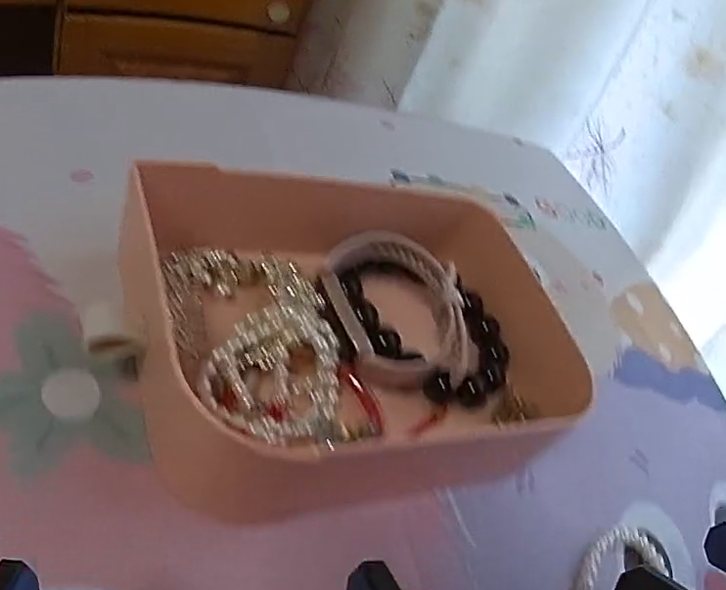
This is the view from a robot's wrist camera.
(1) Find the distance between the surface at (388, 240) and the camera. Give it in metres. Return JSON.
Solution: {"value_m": 0.27}
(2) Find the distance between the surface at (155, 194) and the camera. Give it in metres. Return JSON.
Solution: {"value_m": 0.23}
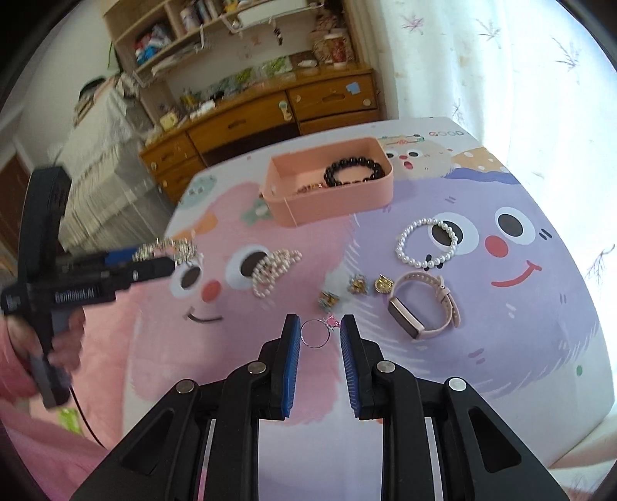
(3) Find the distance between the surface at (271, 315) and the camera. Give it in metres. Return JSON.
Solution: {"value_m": 0.25}
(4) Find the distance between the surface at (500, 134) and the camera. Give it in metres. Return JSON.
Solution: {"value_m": 0.28}
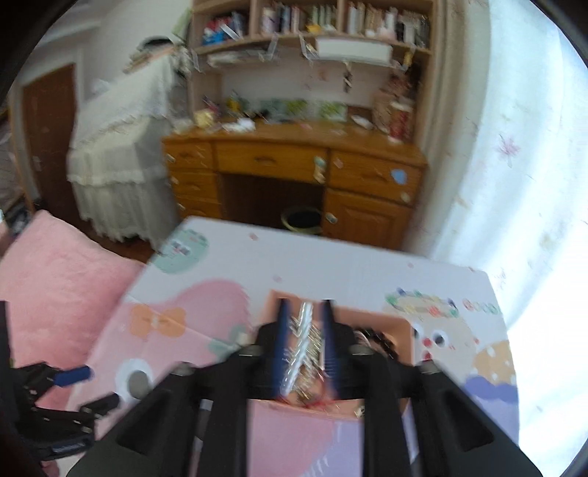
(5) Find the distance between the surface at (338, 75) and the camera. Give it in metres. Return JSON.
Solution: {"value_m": 0.94}
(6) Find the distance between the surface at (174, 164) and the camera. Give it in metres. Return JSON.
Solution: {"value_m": 0.93}
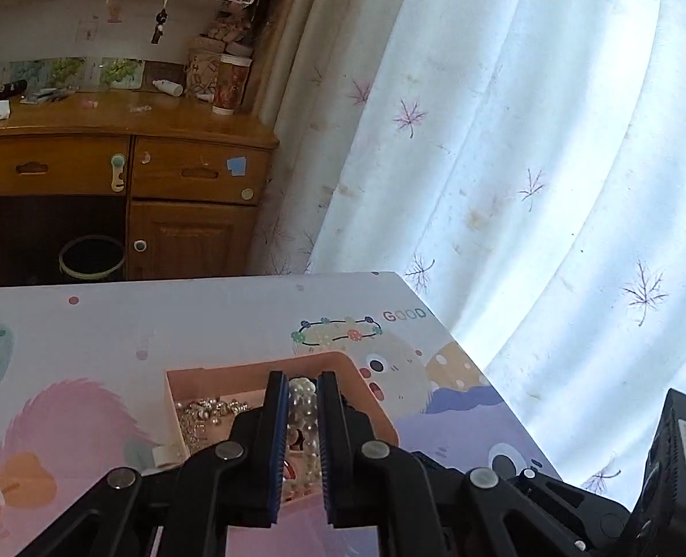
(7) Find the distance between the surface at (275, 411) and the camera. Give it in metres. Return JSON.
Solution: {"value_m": 0.09}
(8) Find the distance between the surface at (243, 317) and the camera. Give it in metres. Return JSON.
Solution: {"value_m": 0.40}
